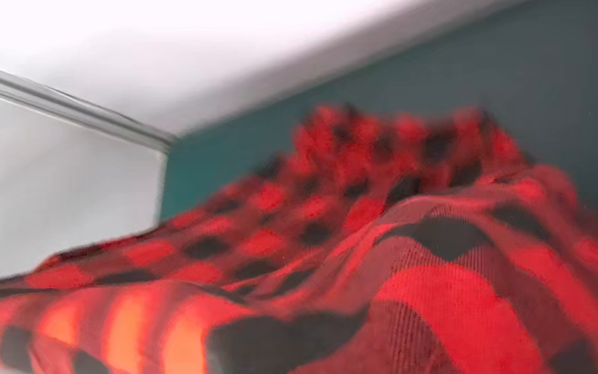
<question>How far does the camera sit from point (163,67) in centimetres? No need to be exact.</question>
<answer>73</answer>
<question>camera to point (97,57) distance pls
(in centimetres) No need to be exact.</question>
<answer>72</answer>
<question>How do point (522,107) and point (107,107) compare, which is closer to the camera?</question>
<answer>point (522,107)</answer>
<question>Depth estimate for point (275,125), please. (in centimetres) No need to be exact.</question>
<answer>75</answer>
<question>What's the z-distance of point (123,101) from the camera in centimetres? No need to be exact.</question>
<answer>83</answer>
